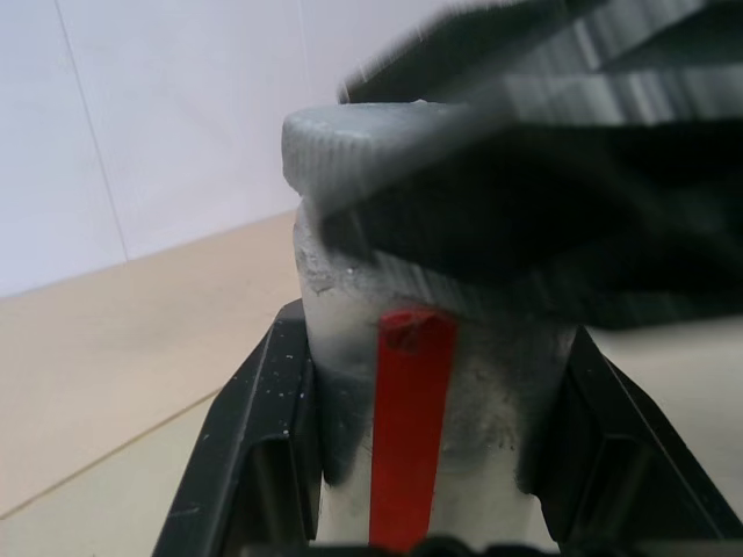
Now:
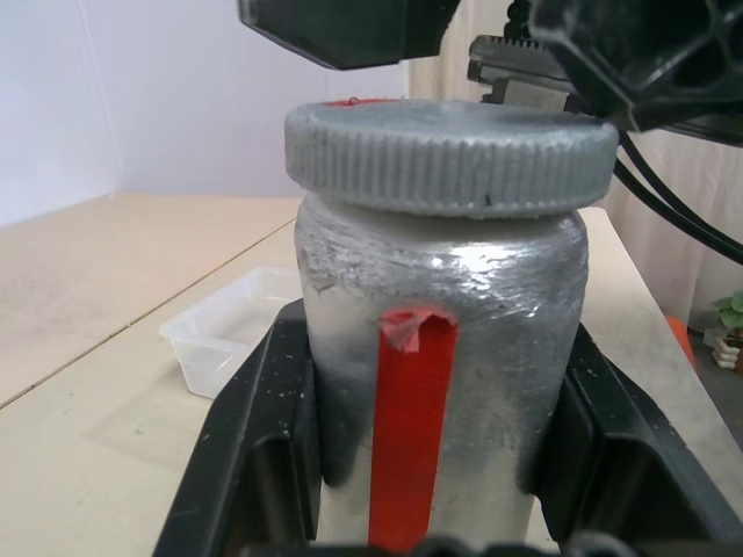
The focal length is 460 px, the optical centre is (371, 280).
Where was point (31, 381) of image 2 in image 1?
hidden
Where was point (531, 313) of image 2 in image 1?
moved
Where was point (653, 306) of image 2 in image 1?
out of view
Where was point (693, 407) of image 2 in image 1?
out of view
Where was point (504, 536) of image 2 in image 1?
on the gripper
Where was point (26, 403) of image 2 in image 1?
hidden
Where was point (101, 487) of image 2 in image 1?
hidden
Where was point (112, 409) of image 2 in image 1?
hidden
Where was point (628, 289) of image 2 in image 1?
out of view
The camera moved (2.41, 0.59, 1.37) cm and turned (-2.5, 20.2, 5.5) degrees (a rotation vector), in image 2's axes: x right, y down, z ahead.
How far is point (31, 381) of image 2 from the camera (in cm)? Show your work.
Match in image 1: hidden, so can't triangulate
Depth ~ 26.4 cm
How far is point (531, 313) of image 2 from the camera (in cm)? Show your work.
Match in image 1: it moved, so can't triangulate
Depth ~ 5.8 cm
